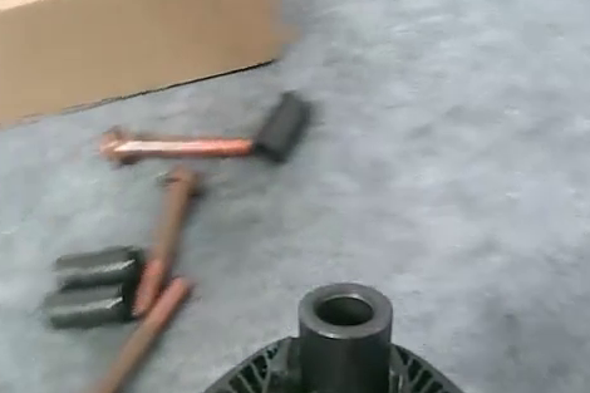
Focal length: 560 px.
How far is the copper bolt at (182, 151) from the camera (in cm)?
26.4
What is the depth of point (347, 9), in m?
0.327
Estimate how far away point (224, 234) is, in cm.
26.9
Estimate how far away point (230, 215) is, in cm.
27.3
